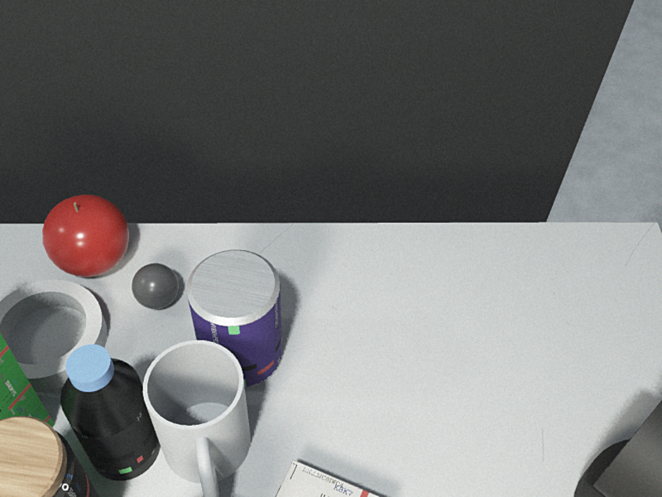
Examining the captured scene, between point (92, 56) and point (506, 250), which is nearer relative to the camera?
point (506, 250)

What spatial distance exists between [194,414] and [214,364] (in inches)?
2.92

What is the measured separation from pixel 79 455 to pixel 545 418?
0.397 m

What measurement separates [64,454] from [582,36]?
754 millimetres

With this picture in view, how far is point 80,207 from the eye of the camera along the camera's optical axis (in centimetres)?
69.5

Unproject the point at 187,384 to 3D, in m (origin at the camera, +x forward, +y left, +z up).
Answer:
(0.621, 0.118, -0.112)

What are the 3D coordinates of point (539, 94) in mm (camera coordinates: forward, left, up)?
(991, -273, 201)

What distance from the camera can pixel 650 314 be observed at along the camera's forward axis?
0.729 meters

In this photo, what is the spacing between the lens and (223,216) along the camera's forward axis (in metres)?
1.165

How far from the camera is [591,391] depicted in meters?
0.676

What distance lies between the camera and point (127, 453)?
0.578 metres

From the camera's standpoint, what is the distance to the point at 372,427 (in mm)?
649

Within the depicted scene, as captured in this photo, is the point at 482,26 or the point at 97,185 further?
the point at 97,185

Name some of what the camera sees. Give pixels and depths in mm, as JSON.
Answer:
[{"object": "mug", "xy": [198, 398], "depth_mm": 645}, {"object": "bottle", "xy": [108, 413], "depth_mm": 534}]

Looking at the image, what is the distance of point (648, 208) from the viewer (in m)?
1.953

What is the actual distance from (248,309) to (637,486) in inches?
11.91

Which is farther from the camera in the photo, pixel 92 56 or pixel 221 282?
pixel 92 56

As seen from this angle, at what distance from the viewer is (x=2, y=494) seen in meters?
0.455
